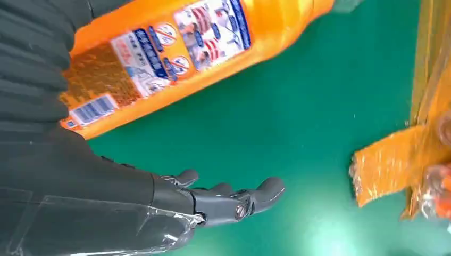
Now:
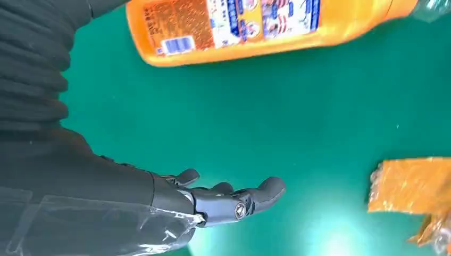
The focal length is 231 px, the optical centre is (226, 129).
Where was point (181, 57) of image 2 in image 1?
[104, 122]
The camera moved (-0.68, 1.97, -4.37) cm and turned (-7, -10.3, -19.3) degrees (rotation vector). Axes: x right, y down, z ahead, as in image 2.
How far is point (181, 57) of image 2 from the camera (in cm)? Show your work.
Same point in image 1: (104, 122)
Lens distortion: small
Without the rotation = (104, 122) rotated by (7, 10.3, 19.3) degrees = (163, 64)
Disparity in x = 163 - 181 = -18 px
Pixels from centre = 163 - 226 = -63 px
Depth = (focal length * move right - pixels from centre * move ahead) / disparity = (231 * (-0.68) - (-63) * (-4.37)) / (-18) = (-157.08 - 275.31) / (-18) = -432.39 / (-18) = 24.0 cm
